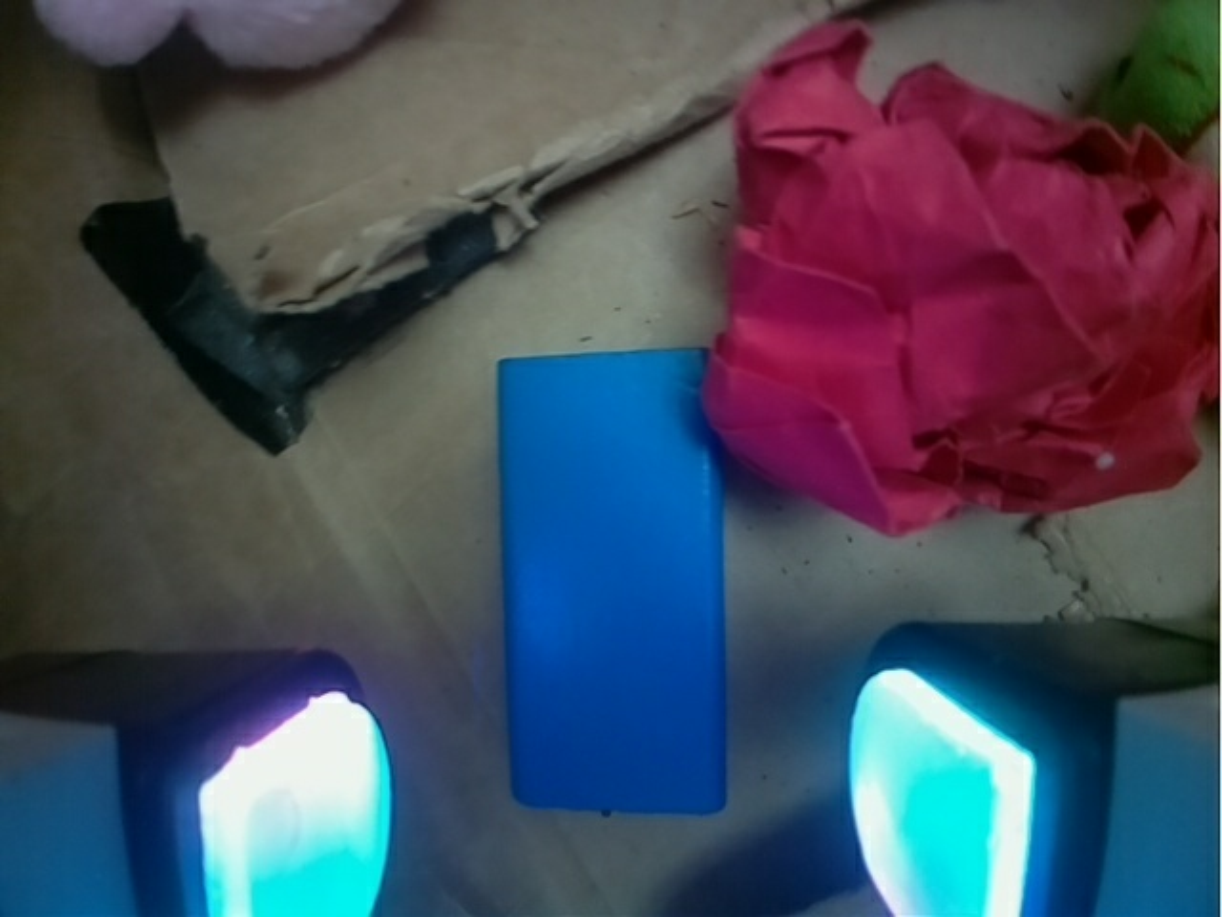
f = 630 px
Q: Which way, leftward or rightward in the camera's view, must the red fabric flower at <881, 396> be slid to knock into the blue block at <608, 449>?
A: leftward
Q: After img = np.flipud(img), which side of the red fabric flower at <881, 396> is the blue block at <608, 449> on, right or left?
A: left
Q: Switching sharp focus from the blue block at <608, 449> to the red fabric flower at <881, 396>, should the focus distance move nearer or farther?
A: nearer
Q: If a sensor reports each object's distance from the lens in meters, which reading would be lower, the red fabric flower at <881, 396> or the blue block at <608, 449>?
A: the red fabric flower
